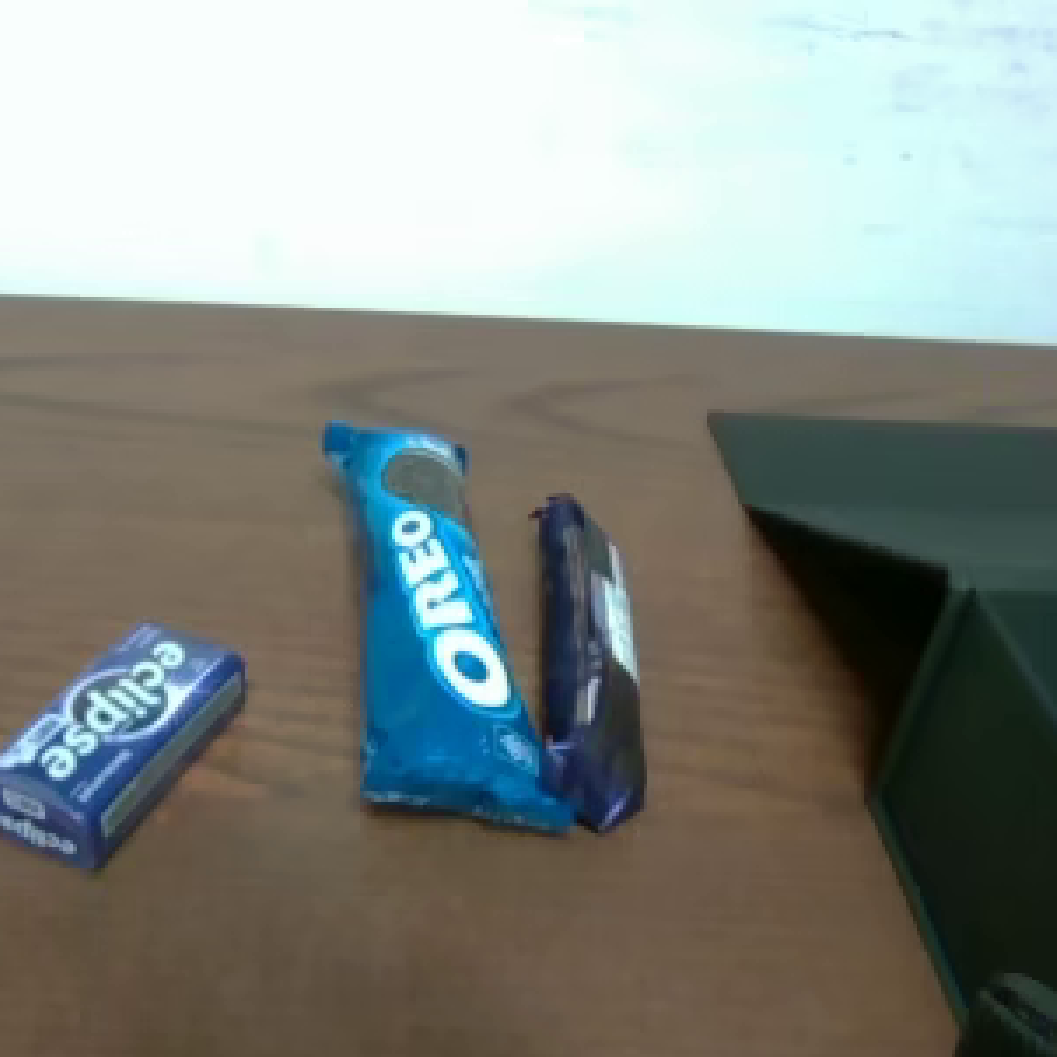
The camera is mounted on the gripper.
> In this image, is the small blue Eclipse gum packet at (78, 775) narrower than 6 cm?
yes
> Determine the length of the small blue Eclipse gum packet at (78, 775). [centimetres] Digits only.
7.7
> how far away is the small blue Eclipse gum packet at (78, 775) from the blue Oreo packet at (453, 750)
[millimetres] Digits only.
98
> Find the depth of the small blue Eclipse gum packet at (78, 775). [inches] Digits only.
11.7
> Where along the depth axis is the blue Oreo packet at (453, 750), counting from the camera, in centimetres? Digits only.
30.1
